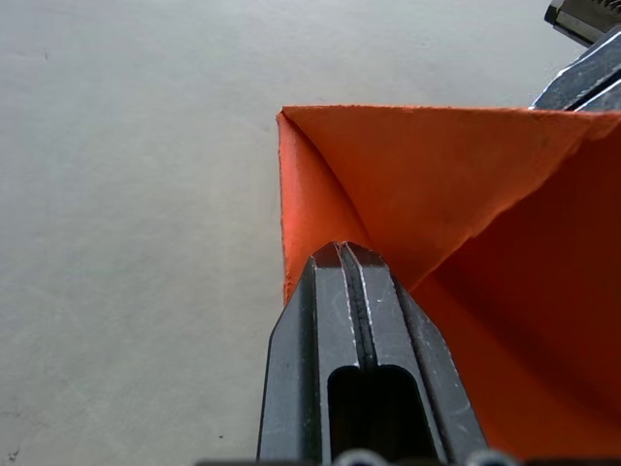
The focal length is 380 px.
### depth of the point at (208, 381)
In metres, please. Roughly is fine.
0.09 m.

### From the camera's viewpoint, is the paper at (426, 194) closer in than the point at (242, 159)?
Yes.

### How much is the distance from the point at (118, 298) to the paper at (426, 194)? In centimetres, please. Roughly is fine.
8 cm.

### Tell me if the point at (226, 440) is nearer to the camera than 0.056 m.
No.

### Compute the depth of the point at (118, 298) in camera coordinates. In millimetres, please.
91 mm.

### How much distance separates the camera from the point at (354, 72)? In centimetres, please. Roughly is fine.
17 cm.

